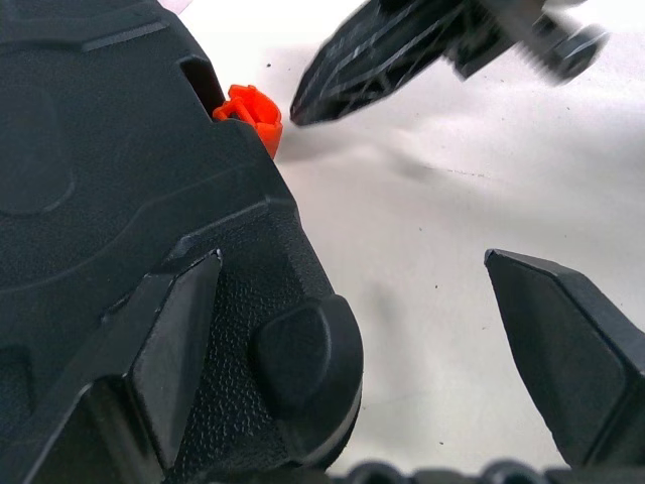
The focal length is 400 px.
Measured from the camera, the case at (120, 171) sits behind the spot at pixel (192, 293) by 4cm.
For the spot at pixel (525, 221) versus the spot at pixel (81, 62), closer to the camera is the spot at pixel (81, 62).
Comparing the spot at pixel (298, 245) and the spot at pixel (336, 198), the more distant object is the spot at pixel (336, 198).
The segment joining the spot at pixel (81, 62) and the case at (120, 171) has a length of 6cm.
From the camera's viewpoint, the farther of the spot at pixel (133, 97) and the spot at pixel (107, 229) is the spot at pixel (133, 97).
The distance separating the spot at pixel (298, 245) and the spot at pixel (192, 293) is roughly 3cm.
